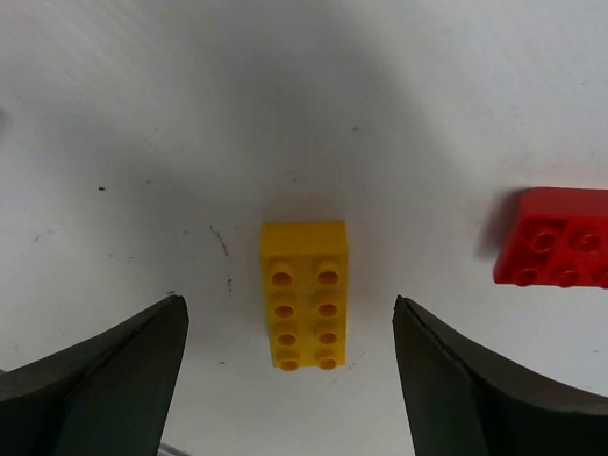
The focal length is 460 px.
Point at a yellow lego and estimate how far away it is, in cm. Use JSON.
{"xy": [304, 257], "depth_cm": 15.9}
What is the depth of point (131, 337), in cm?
10.4
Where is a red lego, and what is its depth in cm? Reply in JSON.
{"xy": [606, 240], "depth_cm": 15.5}
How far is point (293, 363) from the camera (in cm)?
19.2
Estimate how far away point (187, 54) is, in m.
0.132
